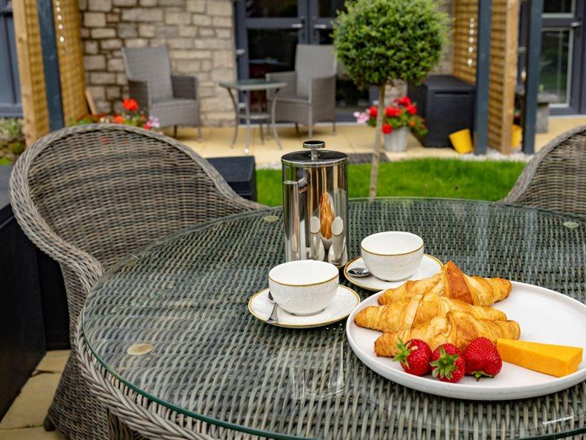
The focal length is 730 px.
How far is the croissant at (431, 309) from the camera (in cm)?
131.0
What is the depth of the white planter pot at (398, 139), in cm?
686.3
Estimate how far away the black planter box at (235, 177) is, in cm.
322.1
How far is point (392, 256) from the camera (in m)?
1.55
